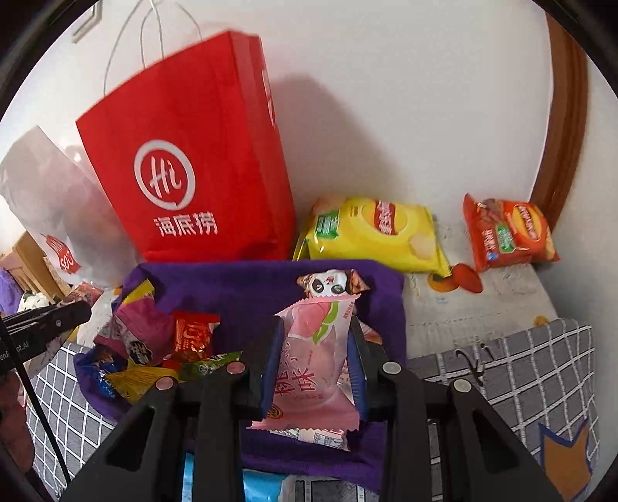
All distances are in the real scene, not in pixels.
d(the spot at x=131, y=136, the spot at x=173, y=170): 6.6 cm
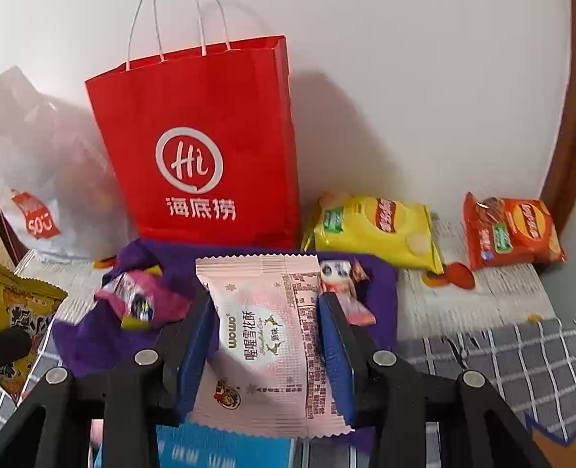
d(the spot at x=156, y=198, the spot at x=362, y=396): 36.4 cm
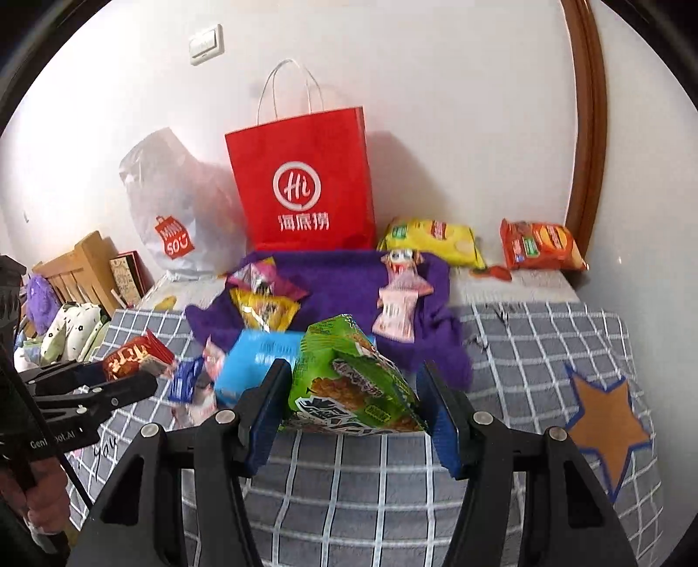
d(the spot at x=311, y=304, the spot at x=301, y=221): 14.9 cm
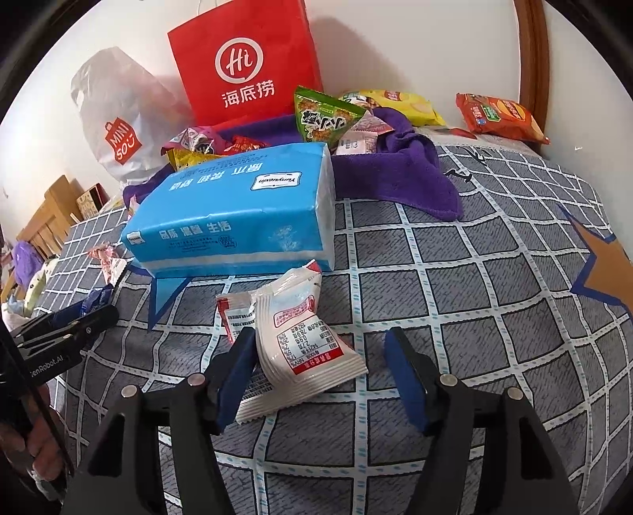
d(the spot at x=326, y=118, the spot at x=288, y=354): 21.7 cm
